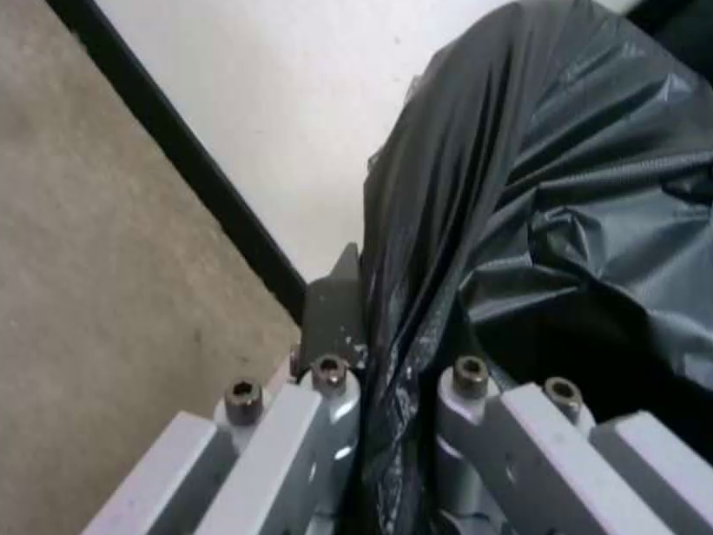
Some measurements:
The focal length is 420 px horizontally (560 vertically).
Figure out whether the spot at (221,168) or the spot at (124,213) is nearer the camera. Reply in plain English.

Weighing the spot at (124,213) against the spot at (221,168) for camera distance, the nearer is the spot at (124,213).

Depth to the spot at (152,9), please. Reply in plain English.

The spot at (152,9) lies at roughly 0.520 m from the camera.

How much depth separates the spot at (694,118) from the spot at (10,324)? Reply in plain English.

Behind the spot at (694,118), at a greater camera distance, sits the spot at (10,324), by 0.233 m.

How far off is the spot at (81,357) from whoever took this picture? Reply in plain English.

From the look of it, the spot at (81,357) is 0.420 m from the camera.

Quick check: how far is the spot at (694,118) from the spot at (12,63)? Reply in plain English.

The distance of the spot at (694,118) from the spot at (12,63) is about 0.628 m.

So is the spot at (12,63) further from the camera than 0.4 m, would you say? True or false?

True

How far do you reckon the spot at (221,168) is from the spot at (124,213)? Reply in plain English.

The straight-line distance between the spot at (221,168) and the spot at (124,213) is 0.138 m.

